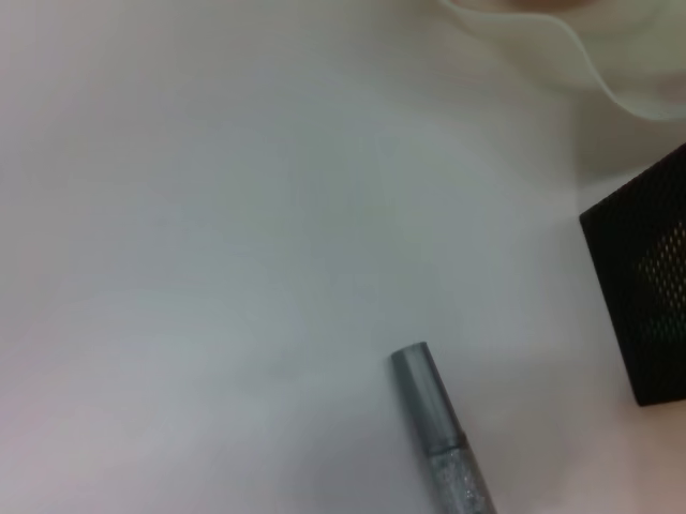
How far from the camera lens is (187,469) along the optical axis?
19.0 cm

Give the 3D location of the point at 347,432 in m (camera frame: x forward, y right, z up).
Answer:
(0.202, -0.001, -0.054)

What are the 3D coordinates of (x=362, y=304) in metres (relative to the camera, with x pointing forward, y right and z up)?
(0.215, 0.004, -0.015)

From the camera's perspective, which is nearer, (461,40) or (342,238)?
(342,238)

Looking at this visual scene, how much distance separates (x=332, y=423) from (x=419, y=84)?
0.423 feet

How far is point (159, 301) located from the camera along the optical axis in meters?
0.203

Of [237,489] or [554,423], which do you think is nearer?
[237,489]

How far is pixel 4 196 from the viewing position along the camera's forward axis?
203mm

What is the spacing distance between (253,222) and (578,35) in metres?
0.152

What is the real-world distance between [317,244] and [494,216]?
0.066m

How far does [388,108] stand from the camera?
9.42 inches

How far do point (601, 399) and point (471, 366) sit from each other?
0.047 m

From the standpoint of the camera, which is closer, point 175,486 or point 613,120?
point 175,486

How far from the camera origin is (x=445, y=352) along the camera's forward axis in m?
0.215

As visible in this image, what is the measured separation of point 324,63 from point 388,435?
0.440 feet

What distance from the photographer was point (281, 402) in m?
0.200

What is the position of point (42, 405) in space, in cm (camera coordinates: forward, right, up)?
(18.7, -8.8, -4.2)

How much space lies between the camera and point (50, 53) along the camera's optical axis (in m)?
0.220

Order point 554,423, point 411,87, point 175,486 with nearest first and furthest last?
point 175,486, point 554,423, point 411,87

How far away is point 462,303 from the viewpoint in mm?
222

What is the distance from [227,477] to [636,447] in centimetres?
13.4

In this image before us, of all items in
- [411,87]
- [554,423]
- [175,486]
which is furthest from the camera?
[411,87]

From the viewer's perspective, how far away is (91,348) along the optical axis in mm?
195
